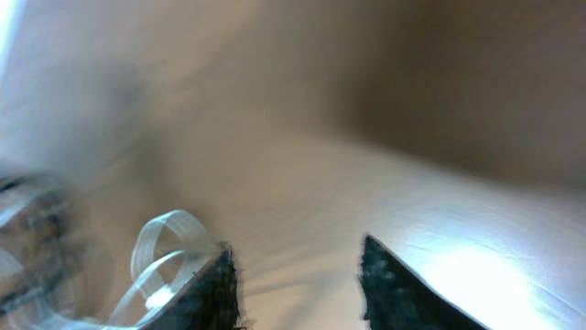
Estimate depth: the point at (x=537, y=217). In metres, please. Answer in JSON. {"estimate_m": 0.130}
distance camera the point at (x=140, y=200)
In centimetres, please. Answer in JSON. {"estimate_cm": 29.0}
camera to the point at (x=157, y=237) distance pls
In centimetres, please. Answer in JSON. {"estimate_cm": 28.0}
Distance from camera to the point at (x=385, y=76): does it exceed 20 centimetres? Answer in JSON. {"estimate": false}
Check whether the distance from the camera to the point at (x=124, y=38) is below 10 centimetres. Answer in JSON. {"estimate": false}
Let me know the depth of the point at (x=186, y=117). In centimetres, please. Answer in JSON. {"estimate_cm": 24.5}
